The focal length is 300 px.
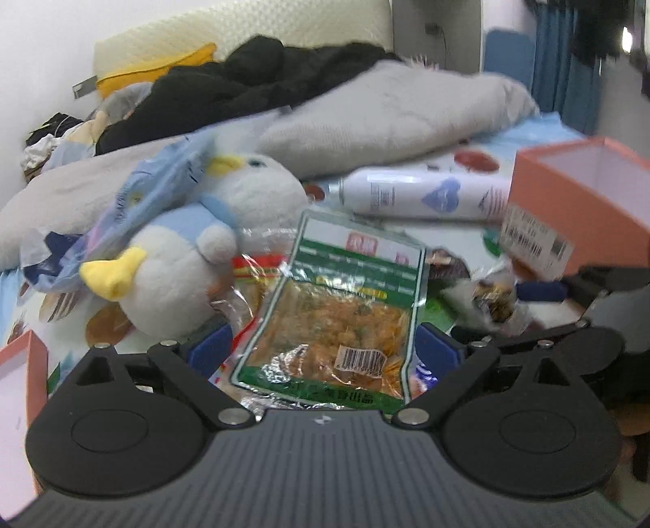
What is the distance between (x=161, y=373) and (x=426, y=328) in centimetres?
10.5

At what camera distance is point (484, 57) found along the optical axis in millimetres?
1421

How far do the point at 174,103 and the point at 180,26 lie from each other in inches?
48.16

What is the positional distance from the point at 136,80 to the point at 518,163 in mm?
1615

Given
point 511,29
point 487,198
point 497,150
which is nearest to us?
point 487,198

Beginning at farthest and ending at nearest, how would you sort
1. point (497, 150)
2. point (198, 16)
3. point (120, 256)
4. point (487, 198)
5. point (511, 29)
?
1. point (511, 29)
2. point (198, 16)
3. point (497, 150)
4. point (487, 198)
5. point (120, 256)

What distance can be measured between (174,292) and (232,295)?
0.152ft

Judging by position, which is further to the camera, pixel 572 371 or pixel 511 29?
pixel 511 29

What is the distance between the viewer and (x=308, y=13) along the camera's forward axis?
4.376ft

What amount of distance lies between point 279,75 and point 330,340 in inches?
25.55

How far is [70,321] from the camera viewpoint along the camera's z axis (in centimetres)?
25.5

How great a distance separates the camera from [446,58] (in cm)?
168.9

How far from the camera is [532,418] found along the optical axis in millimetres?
49

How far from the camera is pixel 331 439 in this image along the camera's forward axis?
0.173 feet

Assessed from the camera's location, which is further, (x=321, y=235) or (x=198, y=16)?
(x=198, y=16)

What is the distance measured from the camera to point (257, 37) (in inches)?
24.60

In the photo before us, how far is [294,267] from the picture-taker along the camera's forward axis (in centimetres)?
21.7

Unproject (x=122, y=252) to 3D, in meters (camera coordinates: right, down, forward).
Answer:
(-0.159, -0.002, 0.202)

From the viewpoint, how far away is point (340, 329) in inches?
6.96

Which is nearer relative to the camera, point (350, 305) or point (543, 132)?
point (350, 305)

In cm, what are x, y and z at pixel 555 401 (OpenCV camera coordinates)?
(5.7, 3.7, 5.2)

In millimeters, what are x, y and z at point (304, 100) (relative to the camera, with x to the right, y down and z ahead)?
(-40, -308, 554)

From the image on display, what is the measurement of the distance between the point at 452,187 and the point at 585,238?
164mm
